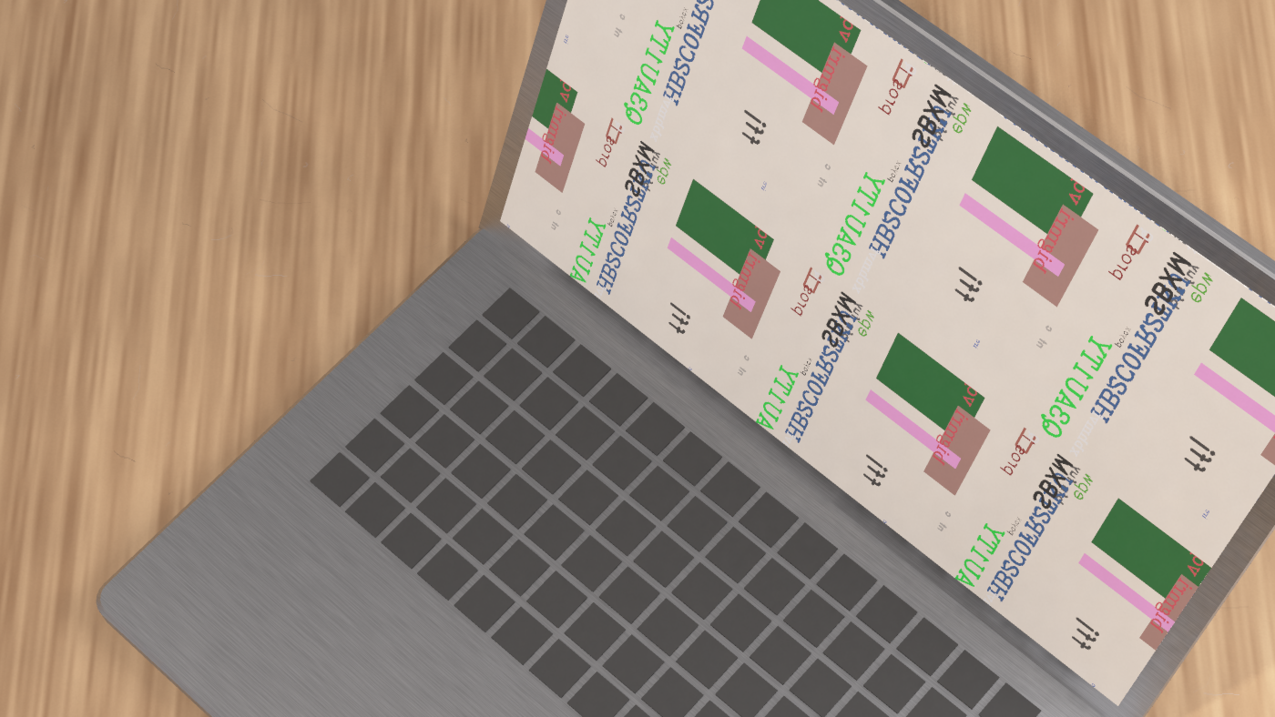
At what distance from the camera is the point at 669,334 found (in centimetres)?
90.4

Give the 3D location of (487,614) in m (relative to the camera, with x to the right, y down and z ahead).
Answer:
(-0.055, 0.095, 0.871)

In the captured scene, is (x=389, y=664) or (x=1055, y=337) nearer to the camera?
(x=1055, y=337)

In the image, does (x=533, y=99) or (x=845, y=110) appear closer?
(x=845, y=110)

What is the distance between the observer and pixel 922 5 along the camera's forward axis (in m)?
1.005

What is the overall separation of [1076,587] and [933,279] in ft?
0.398

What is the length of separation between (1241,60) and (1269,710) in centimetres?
28.4

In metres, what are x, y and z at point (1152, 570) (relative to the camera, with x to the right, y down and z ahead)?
(0.176, 0.072, 0.805)

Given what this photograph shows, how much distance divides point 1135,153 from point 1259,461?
0.792ft

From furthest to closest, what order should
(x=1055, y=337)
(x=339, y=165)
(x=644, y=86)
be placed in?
(x=339, y=165) → (x=644, y=86) → (x=1055, y=337)

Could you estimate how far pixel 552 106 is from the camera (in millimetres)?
891

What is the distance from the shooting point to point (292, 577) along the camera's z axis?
880 millimetres

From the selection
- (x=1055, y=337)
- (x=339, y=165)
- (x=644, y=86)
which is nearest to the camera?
(x=1055, y=337)

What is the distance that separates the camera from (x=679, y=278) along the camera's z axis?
88.8 cm

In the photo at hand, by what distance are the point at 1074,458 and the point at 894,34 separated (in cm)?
15.8

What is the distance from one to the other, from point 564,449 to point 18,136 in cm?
27.6

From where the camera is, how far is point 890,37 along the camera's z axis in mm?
779

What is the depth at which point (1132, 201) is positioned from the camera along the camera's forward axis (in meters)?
0.747

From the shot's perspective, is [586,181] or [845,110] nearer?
[845,110]

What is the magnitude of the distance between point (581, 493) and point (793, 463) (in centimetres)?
8.1

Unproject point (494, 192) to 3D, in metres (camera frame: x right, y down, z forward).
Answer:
(-0.056, -0.066, 0.933)

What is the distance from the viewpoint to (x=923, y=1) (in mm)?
1005

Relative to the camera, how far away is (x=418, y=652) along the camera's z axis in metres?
0.866
